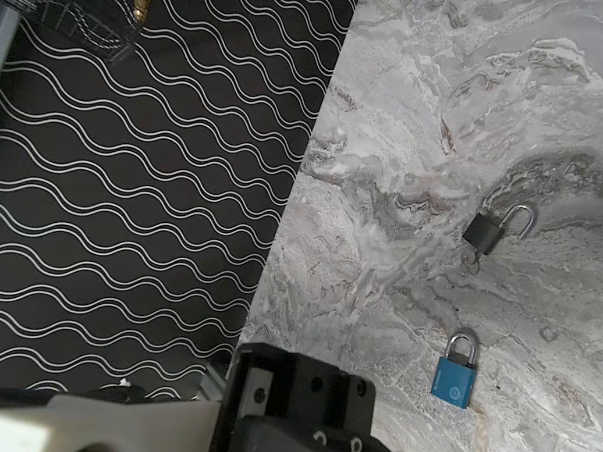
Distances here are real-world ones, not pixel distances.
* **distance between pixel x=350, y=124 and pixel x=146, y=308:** 0.414 metres
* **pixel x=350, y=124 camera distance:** 0.607 metres
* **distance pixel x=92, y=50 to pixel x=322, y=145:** 0.317 metres
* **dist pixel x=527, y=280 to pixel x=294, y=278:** 0.351 metres
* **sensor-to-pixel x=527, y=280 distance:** 0.315 metres
